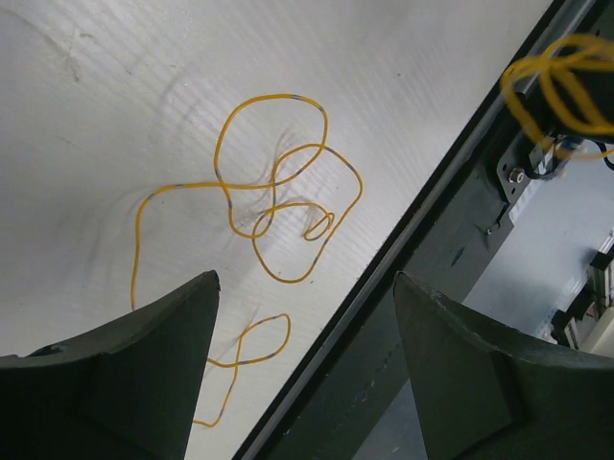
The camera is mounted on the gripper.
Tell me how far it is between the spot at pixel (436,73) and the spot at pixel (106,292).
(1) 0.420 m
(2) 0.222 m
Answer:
2
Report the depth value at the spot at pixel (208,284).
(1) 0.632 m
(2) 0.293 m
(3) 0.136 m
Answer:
3
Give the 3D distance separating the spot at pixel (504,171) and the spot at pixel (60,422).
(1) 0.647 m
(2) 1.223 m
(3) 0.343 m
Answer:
3
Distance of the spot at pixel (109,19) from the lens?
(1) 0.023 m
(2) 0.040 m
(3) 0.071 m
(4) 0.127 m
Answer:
4
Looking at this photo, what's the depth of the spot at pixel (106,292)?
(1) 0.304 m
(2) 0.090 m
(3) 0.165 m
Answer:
3
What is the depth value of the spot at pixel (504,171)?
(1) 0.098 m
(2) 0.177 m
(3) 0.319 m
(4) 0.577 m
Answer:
3
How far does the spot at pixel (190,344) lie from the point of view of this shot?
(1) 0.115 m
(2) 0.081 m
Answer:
1
